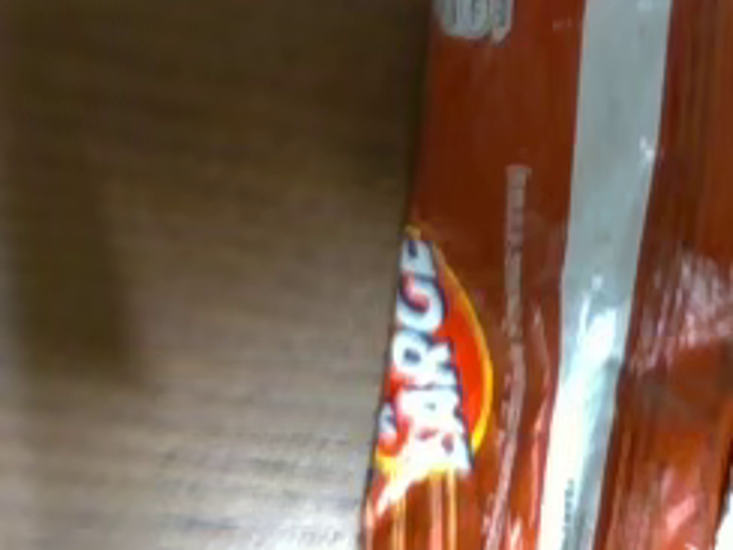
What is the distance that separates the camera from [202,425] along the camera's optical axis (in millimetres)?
131

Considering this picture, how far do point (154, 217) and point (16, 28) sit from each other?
26mm

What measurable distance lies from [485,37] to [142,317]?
0.182 feet

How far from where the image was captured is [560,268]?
10.6 centimetres

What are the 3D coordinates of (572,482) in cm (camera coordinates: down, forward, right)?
(2.4, 11.0, 2.4)

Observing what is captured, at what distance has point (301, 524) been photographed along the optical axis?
0.439ft

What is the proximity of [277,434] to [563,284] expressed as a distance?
1.80 inches

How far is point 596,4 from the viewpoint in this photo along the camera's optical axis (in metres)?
0.10

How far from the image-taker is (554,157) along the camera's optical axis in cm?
10.4

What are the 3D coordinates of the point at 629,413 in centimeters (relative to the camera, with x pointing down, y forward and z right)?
(1.6, 10.8, 3.0)

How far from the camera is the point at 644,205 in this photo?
0.10m

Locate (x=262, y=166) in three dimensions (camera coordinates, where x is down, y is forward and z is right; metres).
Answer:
(-0.013, 0.125, -0.012)

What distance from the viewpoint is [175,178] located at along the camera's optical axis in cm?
12.5

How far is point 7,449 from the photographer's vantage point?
131 mm

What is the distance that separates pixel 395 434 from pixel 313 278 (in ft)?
0.08

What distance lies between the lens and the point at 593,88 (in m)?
0.10

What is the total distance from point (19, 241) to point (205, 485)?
0.124 ft
